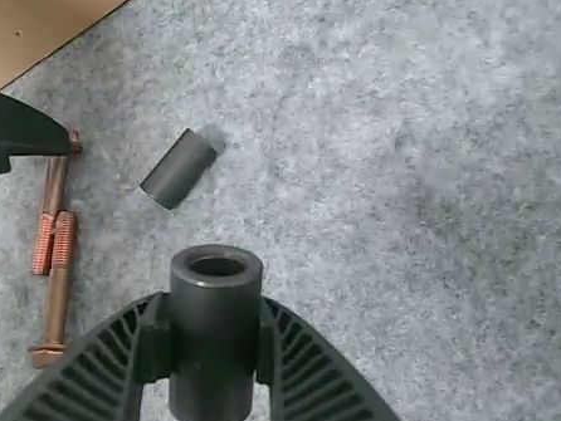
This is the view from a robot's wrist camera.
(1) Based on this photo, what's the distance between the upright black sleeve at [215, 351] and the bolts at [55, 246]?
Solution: About 17.4 centimeters
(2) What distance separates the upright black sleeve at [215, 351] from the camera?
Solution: About 11.5 centimeters
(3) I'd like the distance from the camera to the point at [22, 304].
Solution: About 27.0 centimeters
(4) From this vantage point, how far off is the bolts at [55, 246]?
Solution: About 26.2 centimeters
